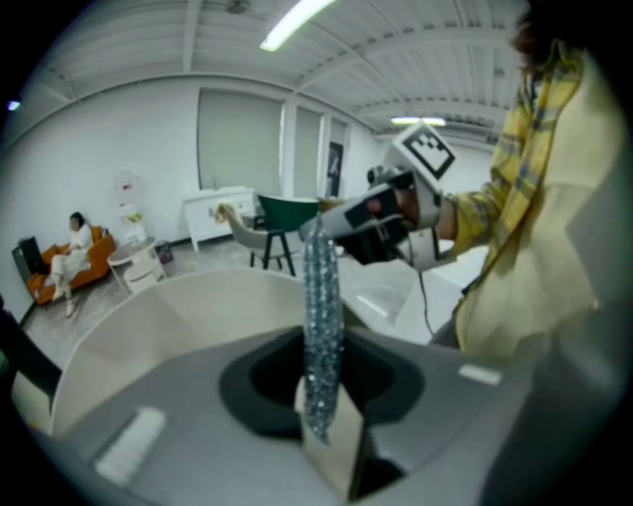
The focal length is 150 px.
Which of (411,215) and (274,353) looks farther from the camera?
(411,215)

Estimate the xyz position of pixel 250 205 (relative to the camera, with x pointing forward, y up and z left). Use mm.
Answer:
(2211, 780, 1090)

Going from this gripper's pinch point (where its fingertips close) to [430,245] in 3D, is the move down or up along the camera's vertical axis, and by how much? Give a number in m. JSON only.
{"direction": "up", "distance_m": 0.062}

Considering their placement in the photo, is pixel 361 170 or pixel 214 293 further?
pixel 361 170

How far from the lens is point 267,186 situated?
9.045 ft

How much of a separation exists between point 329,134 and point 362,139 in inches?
50.88

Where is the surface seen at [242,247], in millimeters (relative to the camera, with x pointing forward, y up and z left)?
(2036, 85, 1106)

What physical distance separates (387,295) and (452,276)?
0.763 metres

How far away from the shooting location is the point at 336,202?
9.632 feet

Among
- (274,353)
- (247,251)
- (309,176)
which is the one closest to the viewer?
(274,353)

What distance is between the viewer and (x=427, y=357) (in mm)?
50

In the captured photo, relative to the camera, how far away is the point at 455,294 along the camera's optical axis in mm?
638

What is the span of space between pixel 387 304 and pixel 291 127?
3381 millimetres

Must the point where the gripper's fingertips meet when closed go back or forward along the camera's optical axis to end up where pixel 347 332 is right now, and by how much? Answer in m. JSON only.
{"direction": "back", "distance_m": 0.027}

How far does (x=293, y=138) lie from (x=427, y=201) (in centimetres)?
335.2

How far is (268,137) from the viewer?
7.667 ft

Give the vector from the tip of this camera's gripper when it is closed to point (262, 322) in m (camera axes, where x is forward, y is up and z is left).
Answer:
(0.057, -0.032, 0.077)

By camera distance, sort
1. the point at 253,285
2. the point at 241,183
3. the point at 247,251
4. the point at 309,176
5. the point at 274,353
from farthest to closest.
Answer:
the point at 309,176
the point at 241,183
the point at 247,251
the point at 253,285
the point at 274,353

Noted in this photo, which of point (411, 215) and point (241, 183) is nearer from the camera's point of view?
point (411, 215)

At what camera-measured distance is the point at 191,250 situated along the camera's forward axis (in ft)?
6.080

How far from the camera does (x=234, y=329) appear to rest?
166 millimetres

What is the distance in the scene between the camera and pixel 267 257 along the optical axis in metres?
0.989

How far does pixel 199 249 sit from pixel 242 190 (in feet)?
3.693

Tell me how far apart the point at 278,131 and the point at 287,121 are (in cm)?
27.5

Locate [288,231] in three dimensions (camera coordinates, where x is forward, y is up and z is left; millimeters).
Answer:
(2735, 406, 566)

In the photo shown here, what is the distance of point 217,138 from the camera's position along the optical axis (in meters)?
1.795

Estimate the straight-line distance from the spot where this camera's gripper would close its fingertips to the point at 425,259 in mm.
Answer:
127
